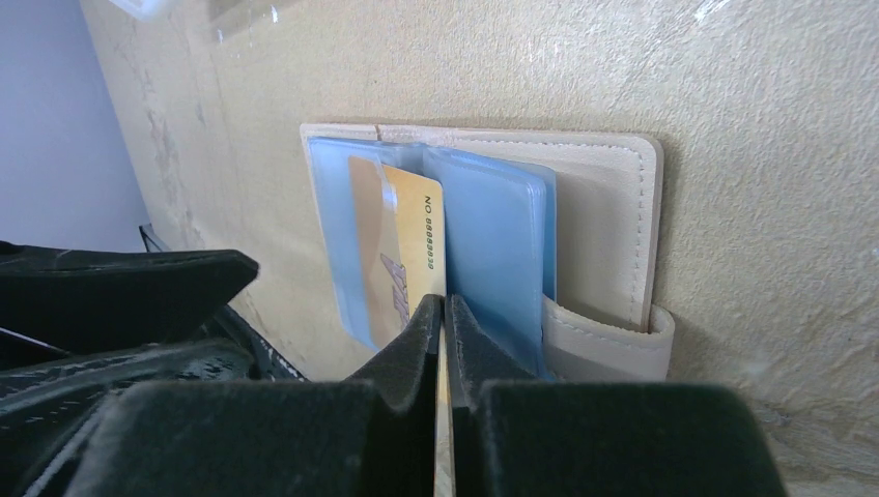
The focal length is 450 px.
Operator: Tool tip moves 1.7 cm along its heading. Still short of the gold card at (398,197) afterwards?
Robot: Yes
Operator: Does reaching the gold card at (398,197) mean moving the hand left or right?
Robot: Left
